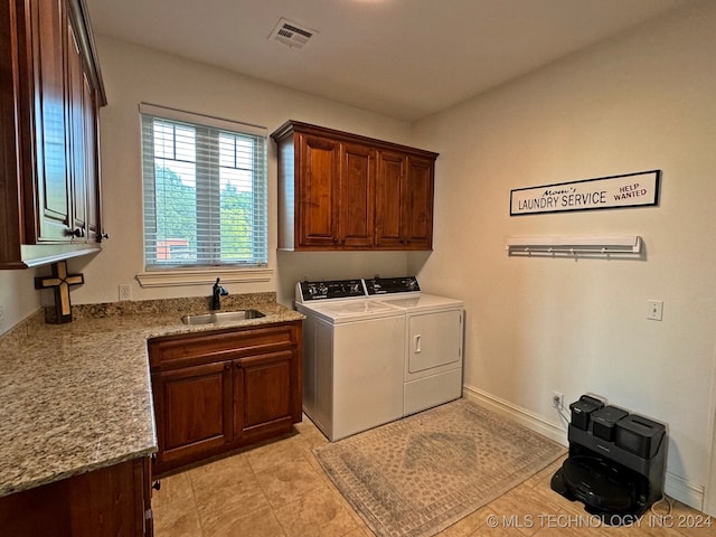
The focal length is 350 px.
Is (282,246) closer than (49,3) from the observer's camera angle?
No

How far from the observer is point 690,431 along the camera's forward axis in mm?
1945

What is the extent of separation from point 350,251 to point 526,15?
2053 millimetres

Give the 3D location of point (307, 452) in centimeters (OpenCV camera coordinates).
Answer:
(-35, 128, 241)

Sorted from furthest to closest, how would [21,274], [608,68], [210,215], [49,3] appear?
1. [210,215]
2. [608,68]
3. [21,274]
4. [49,3]

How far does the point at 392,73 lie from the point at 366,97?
0.51 meters

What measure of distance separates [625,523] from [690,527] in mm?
325

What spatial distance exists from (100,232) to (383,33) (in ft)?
7.18

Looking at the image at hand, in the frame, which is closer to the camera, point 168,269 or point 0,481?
point 0,481

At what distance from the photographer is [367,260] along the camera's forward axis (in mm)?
3627

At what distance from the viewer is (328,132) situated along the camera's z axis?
281 cm

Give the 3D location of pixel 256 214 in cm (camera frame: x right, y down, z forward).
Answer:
(-87, -47, 299)

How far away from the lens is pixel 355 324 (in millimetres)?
2576

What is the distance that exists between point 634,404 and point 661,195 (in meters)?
1.29

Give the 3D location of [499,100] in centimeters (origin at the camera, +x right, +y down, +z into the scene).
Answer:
(118, -141, 290)

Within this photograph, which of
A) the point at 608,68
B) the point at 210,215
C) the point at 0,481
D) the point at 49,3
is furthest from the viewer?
the point at 210,215

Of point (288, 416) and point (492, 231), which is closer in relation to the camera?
point (288, 416)

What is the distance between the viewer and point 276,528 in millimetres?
1772

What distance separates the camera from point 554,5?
6.32 feet

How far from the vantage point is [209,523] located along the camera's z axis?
1797 millimetres

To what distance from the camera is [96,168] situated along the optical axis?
6.89 ft

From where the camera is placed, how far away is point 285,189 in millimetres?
2871

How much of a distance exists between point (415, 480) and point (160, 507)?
1.45 meters
